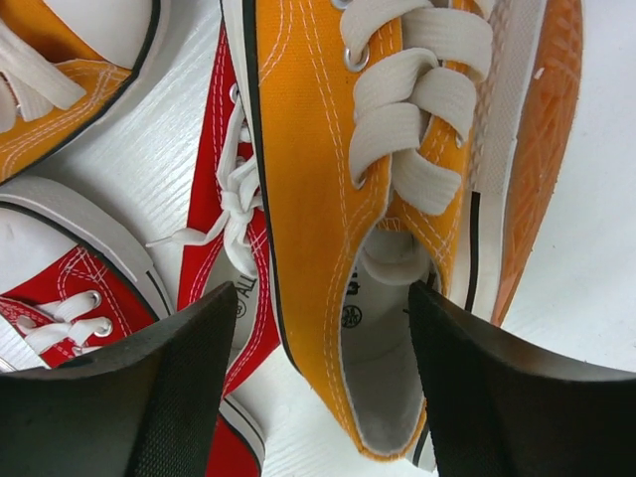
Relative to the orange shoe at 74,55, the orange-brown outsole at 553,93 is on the right in the image.
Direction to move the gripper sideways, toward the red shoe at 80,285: left.
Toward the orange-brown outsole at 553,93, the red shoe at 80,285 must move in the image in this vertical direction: up.
